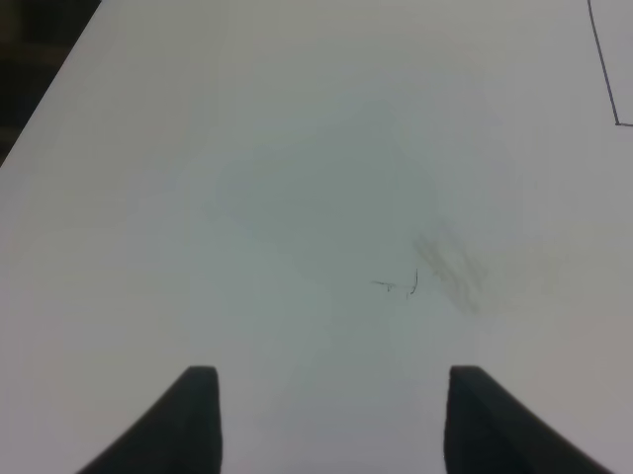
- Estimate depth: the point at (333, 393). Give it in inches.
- 13.9 inches.
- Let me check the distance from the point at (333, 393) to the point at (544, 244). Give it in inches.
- About 7.1 inches, straight-line.
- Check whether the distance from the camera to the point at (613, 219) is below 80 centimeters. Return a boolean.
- True
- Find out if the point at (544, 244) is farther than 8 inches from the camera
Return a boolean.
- True
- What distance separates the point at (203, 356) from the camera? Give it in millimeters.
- About 361 millimeters.
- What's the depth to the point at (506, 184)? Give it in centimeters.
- The point at (506, 184) sits about 44.2 centimeters away.
